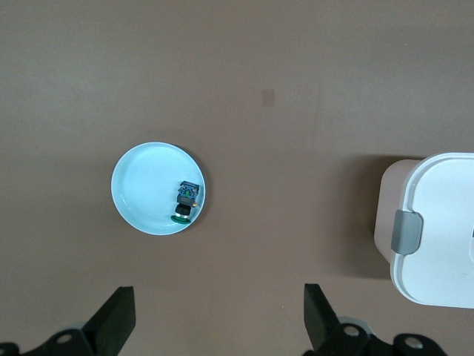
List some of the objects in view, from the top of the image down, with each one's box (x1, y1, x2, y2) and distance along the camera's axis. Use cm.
1. light blue plate: [111, 142, 206, 235]; 57.0 cm
2. white plastic storage box: [375, 153, 474, 308]; 40.8 cm
3. small toy figure: [170, 181, 199, 224]; 54.7 cm

